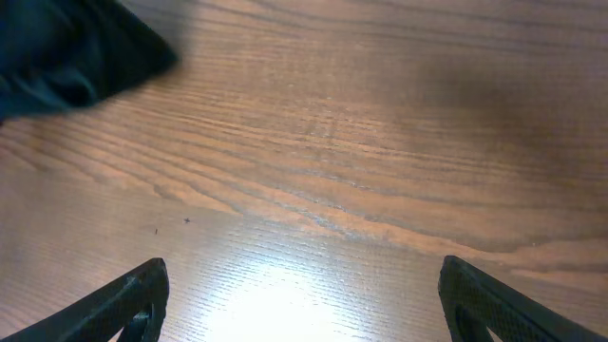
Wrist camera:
1. Check whether the gathered black fabric at (81, 51) lies right of the TCP.
No
2. Is it an upward or downward move in the gripper's image to point at the gathered black fabric at (81, 51)?
up
3. how far ahead along the gripper direction is the gathered black fabric at (81, 51)
I need it in mm. Digits only.
257
